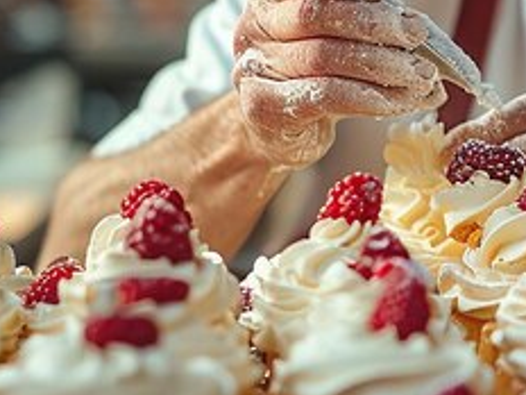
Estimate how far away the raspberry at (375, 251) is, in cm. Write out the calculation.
Edges: (348, 267), (400, 239)
Physical span ≈ 6.0 cm
Apparent span = sqrt((400 - 348)^2 + (267 - 239)^2) = 59 px
Focal length ≈ 2070 px
Distance from the camera = focal length * physical span / apparent span = 2070 * 6.0 / 59 = 210.5 cm
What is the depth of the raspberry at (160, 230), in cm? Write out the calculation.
Edges: (124, 240), (194, 240)
Physical span ≈ 7.1 cm
Apparent span = 194 - 124 = 70 px
Distance from the camera = focal length * physical span / apparent span = 2070 * 7.1 / 70 = 210.0 cm
